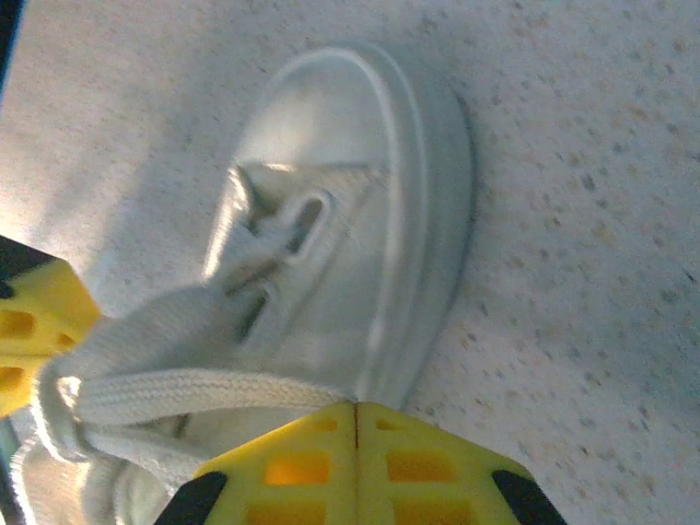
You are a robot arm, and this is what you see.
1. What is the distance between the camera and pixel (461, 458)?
It's roughly 67 mm from the lens.
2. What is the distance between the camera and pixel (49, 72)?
It's roughly 410 mm from the lens.
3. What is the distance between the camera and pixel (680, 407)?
It's roughly 115 mm from the lens.
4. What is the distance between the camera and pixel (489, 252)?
It's roughly 149 mm from the lens.
